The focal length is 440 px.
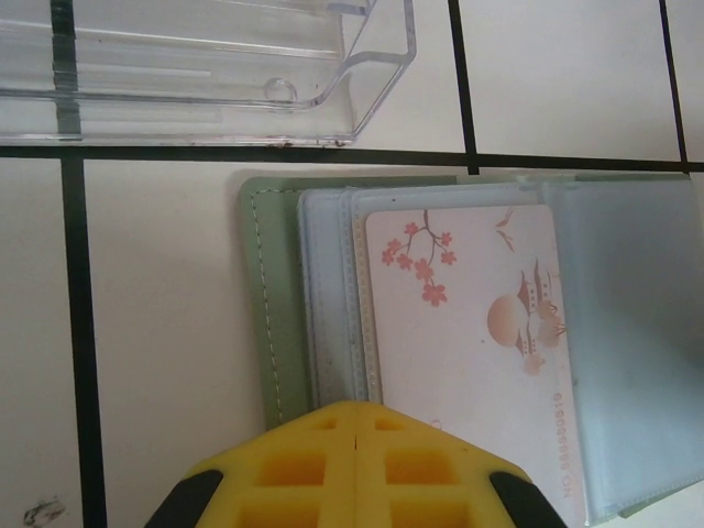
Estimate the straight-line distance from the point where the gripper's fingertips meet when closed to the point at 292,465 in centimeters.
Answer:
2.4

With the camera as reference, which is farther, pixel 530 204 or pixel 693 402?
pixel 693 402

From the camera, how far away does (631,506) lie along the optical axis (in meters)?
0.127

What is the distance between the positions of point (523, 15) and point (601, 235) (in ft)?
0.244

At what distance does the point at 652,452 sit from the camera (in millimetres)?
132

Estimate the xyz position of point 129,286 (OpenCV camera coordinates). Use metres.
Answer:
(-0.045, 0.004, 0.089)

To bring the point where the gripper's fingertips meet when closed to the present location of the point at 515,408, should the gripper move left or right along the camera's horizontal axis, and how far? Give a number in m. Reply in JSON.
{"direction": "right", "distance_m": 0.041}

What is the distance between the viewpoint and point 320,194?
0.334 feet

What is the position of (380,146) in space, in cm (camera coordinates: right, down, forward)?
(0.8, -3.1, 11.4)

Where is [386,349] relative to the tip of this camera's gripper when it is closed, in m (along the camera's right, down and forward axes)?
(0.007, -0.015, 0.005)

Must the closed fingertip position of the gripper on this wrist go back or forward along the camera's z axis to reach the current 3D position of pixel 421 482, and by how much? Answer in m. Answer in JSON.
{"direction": "back", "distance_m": 0.020}

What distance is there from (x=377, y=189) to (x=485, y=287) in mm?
37

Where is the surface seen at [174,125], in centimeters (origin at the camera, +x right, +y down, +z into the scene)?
(-3.8, -3.1, 9.5)

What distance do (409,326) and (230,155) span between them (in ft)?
0.186

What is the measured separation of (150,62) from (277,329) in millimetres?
65

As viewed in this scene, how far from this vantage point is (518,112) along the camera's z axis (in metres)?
0.133

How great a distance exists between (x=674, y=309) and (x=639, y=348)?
2.4 centimetres

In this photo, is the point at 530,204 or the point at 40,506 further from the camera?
the point at 530,204

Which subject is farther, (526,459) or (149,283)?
(526,459)

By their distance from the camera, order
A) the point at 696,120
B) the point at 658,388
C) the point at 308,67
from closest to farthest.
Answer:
the point at 308,67 < the point at 658,388 < the point at 696,120

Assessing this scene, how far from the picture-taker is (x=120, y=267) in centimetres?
8.9

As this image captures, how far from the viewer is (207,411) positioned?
9.2 centimetres

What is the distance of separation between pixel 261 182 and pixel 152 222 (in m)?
0.025

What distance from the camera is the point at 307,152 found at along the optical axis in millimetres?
106

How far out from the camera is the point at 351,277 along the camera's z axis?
0.328 feet

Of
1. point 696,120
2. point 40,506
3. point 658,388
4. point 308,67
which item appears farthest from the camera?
point 696,120

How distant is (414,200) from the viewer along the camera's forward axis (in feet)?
0.349
